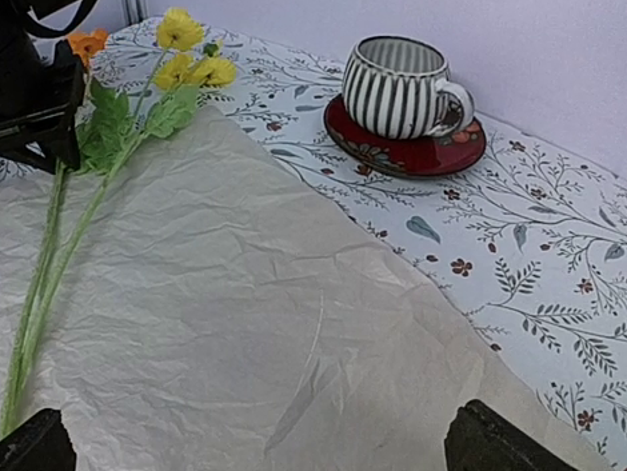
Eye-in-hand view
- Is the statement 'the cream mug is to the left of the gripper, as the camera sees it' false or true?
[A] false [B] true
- A
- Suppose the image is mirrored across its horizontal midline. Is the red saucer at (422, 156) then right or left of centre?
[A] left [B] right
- B
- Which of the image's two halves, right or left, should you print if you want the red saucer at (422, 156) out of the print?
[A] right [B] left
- B
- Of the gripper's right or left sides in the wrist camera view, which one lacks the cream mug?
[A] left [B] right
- A
